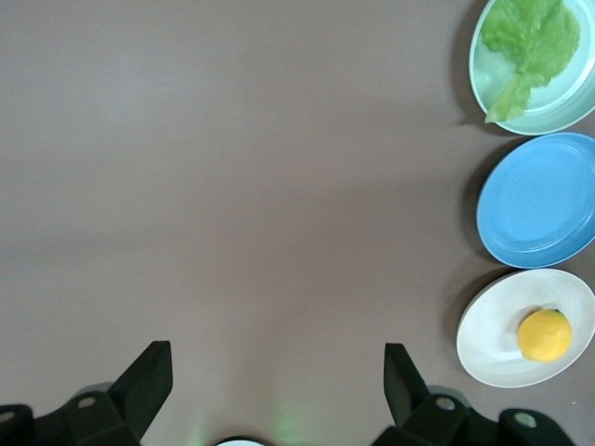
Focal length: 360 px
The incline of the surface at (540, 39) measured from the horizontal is 1 deg.
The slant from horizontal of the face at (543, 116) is 22 deg.
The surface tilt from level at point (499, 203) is 9 deg.
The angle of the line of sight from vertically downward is 20 deg.
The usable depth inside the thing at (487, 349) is 0.014 meters.
